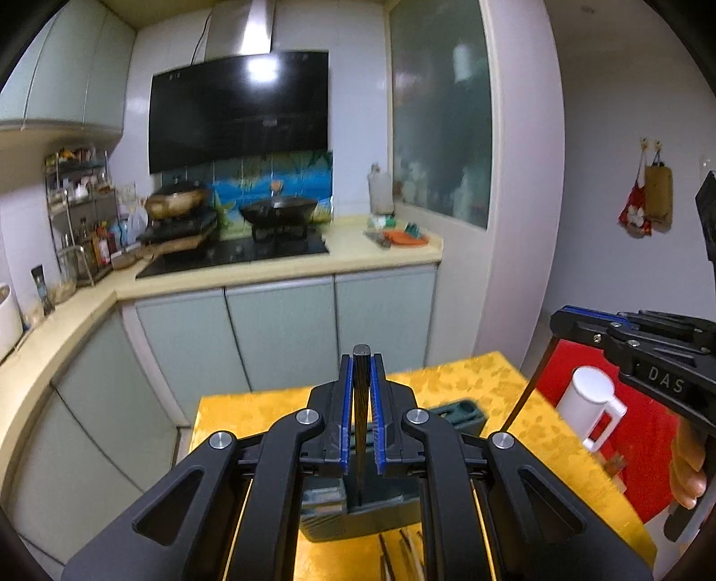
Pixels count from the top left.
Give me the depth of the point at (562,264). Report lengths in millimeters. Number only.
1701
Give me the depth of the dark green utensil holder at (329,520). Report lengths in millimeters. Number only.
198
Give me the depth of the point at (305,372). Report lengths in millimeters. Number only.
1032
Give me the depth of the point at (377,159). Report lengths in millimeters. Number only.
1296
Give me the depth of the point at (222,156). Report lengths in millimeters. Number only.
986
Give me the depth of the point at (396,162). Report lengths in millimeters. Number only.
1252
